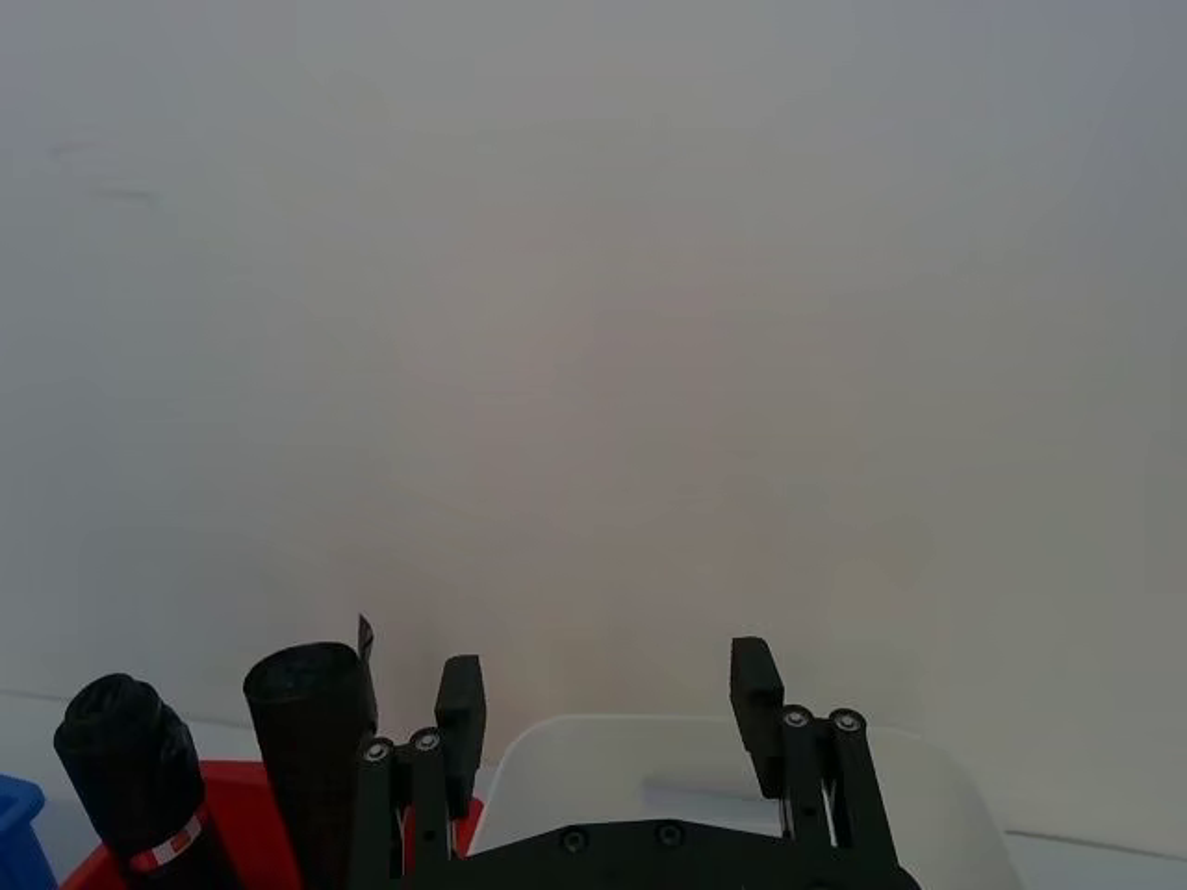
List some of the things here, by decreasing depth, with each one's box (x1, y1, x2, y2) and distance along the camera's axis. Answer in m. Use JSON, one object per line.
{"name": "red plastic bin", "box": [61, 760, 482, 890], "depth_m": 0.369}
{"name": "white plastic bin", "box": [471, 716, 1022, 890], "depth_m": 0.335}
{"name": "black cylinder", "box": [54, 675, 241, 890], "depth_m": 0.289}
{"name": "black cylinder", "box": [243, 643, 377, 890], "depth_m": 0.287}

